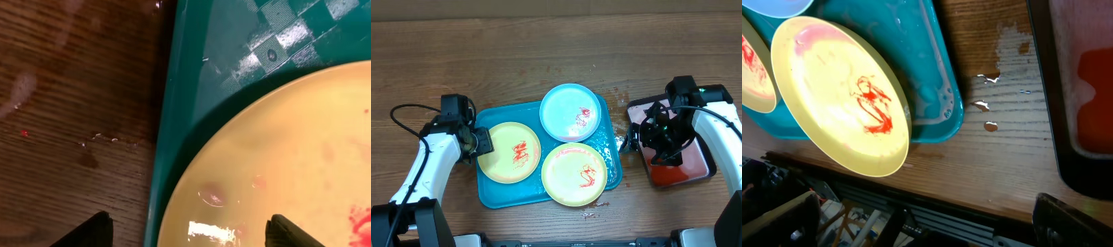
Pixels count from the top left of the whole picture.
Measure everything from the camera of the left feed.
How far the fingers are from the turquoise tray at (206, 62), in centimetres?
7.1 cm
